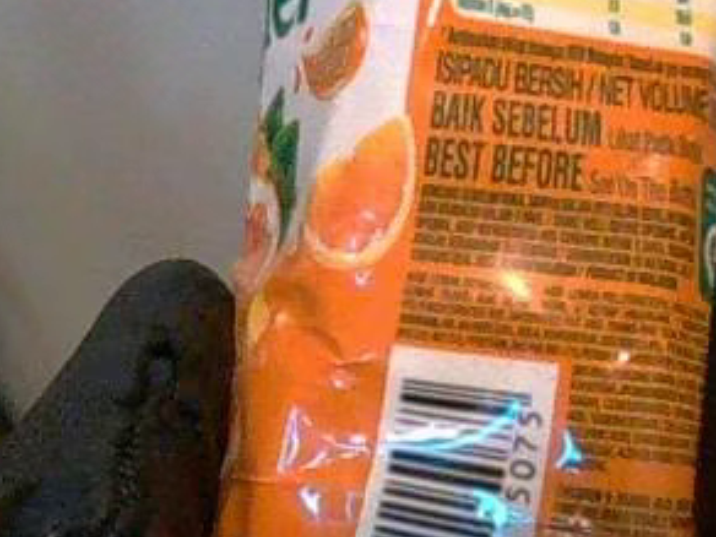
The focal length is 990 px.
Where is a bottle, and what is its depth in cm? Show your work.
Location: (491, 199)
Opposite edges: (246, 212), (714, 233)
Size in the image = sqrt((714 - 246)^2 + (233 - 212)^2) = 468 px
Physical size: about 3.6 cm
Distance = focal length * physical size / size in the image = 990 * 3.6 / 468 = 7.6 cm
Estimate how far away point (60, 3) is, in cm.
40.0
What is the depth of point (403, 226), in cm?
7.0
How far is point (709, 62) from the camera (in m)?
0.074
